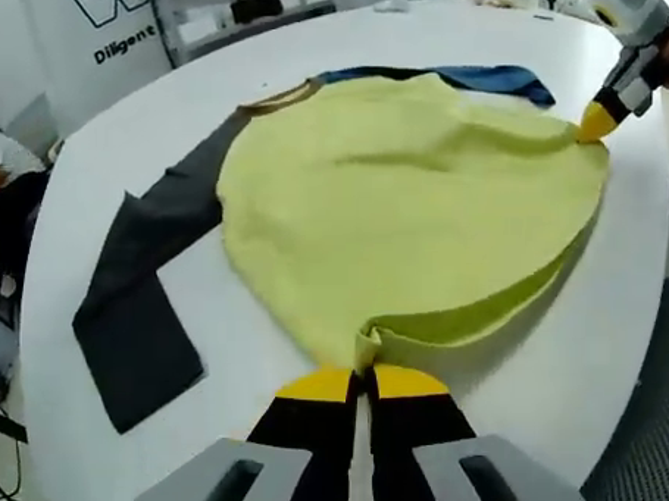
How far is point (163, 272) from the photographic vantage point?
23.2 centimetres

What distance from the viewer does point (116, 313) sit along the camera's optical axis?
208 millimetres

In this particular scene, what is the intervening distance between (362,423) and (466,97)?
0.380 meters

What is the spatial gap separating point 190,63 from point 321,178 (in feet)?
2.873

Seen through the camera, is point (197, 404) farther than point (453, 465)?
Yes

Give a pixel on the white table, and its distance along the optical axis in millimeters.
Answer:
(96,155), 459 millimeters

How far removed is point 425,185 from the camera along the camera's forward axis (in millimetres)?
231

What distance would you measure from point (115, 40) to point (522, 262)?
2.719 m

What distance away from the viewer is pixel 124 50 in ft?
5.244

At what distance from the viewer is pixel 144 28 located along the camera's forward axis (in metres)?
1.602

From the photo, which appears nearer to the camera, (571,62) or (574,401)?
(574,401)

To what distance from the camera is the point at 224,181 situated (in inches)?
10.90

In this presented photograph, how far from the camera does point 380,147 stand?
263 millimetres

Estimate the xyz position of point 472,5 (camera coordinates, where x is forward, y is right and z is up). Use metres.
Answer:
(0.996, 0.623, 1.120)

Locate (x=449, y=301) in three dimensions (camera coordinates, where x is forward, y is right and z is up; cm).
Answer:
(16.3, 6.3, -2.9)

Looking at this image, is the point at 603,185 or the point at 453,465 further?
the point at 603,185

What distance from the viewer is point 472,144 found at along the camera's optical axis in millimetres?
251

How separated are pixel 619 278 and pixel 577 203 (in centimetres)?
7.0
